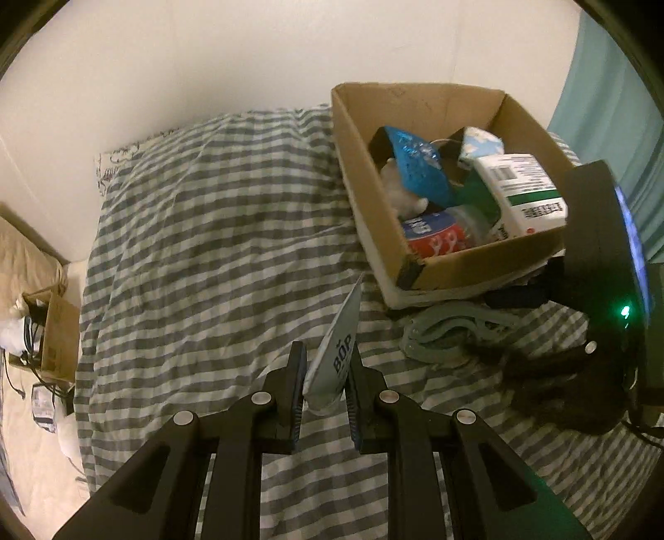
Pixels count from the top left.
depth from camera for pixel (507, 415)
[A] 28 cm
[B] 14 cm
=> [B]
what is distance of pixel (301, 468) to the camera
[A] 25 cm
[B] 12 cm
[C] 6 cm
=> [B]
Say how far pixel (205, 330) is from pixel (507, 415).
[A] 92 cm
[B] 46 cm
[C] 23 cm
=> [C]
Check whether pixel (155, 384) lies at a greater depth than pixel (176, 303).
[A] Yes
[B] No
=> [B]
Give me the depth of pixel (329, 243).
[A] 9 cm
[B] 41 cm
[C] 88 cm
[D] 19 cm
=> [D]
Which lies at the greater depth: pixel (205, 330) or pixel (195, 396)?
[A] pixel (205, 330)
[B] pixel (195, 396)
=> [A]
